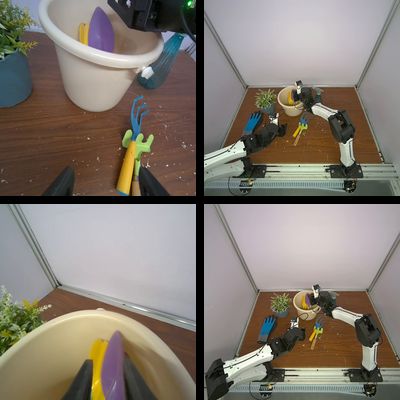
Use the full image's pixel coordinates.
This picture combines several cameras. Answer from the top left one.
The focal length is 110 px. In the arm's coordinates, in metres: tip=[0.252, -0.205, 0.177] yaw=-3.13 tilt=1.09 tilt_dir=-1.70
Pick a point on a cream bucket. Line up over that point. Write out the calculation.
Cream bucket: pixel (100, 57)
Spot straight below the gripper: (84, 178)
Gap right in the image ≈ -0.010 m (measured in the arm's xy plane; from this camera angle, the point appears right of the landing spot)
Gap up in the image ≈ 0.115 m
Image right, in the arm's axes = (cos(yaw), sin(yaw)) = (cos(-3.13), sin(-3.13)) = (-1.000, -0.012)
Image up, in the arm's axes = (-sin(yaw), cos(yaw)) = (0.012, -1.000)
Move = gap right × image right + gap up × image up = -0.010 × (-1.000, -0.012) + 0.115 × (0.012, -1.000) = (0.011, -0.115) m
New position = tip + move = (0.252, -0.205) + (0.011, -0.115) = (0.263, -0.320) m
Distance to move = √(0.011² + (-0.115)²) = 0.116 m
Lined up before the move (within 0.02 m)? 0.116 ≥ 0.02, so no
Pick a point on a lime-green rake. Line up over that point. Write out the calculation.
Lime-green rake: pixel (143, 144)
Spot straight below the gripper: (84, 178)
Gap right in the image ≈ 0.136 m
Gap up in the image ≈ 0.067 m
Image right, in the arm's axes = (cos(yaw), sin(yaw)) = (cos(-3.13), sin(-3.13)) = (-1.000, -0.012)
Image up, in the arm's axes = (-sin(yaw), cos(yaw)) = (0.012, -1.000)
Move = gap right × image right + gap up × image up = 0.136 × (-1.000, -0.012) + 0.067 × (0.012, -1.000) = (-0.135, -0.069) m
New position = tip + move = (0.252, -0.205) + (-0.135, -0.069) = (0.117, -0.274) m
Distance to move = √((-0.135)² + (-0.069)²) = 0.152 m
Lined up before the move (within 0.02 m)? 0.152 ≥ 0.02, so no
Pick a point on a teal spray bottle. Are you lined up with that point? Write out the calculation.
Teal spray bottle: pixel (161, 63)
Spot straight below the gripper: (84, 178)
Gap right in the image ≈ 0.198 m
Gap up in the image ≈ 0.280 m
Image right, in the arm's axes = (cos(yaw), sin(yaw)) = (cos(-3.13), sin(-3.13)) = (-1.000, -0.012)
Image up, in the arm's axes = (-sin(yaw), cos(yaw)) = (0.012, -1.000)
Move = gap right × image right + gap up × image up = 0.198 × (-1.000, -0.012) + 0.280 × (0.012, -1.000) = (-0.195, -0.282) m
New position = tip + move = (0.252, -0.205) + (-0.195, -0.282) = (0.057, -0.487) m
Distance to move = √((-0.195)² + (-0.282)²) = 0.343 m
Lined up (within 0.02 m)? 0.343 ≥ 0.02, so no
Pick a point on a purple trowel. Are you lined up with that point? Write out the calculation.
Purple trowel: pixel (101, 33)
Spot straight below the gripper: (84, 178)
Gap right in the image ≈ -0.001 m
Gap up in the image ≈ 0.267 m
Image right, in the arm's axes = (cos(yaw), sin(yaw)) = (cos(-3.13), sin(-3.13)) = (-1.000, -0.012)
Image up, in the arm's axes = (-sin(yaw), cos(yaw)) = (0.012, -1.000)
Move = gap right × image right + gap up × image up = -0.001 × (-1.000, -0.012) + 0.267 × (0.012, -1.000) = (0.004, -0.267) m
New position = tip + move = (0.252, -0.205) + (0.004, -0.267) = (0.256, -0.472) m
Distance to move = √(0.004² + (-0.267)²) = 0.267 m
Lined up (within 0.02 m)? 0.267 ≥ 0.02, so no
